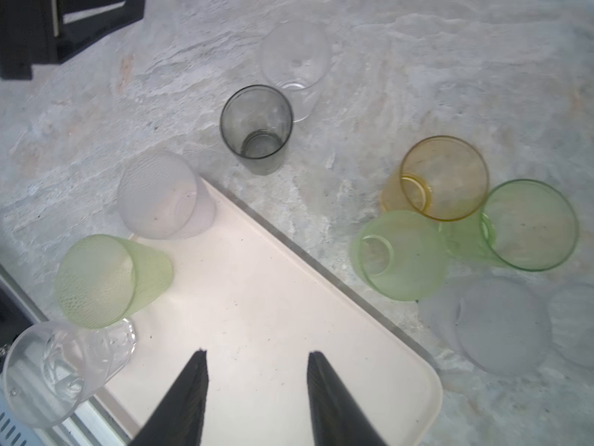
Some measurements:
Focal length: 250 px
From the lens, the surface at (121,316) is about 19.5cm away.
The z-distance from the camera to the surface at (408,423) is 28.8cm.
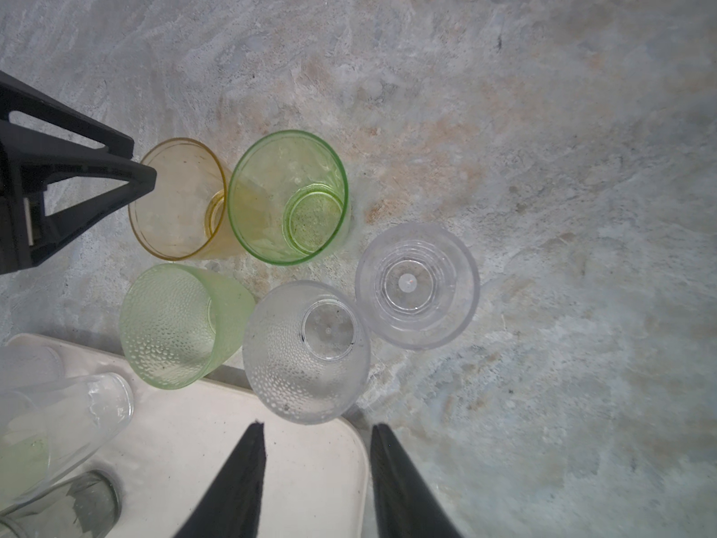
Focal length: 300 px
From the lens, the surface at (571,426) is about 22.4cm away.
The z-distance from the camera to the surface at (645,252) is 22.3cm.
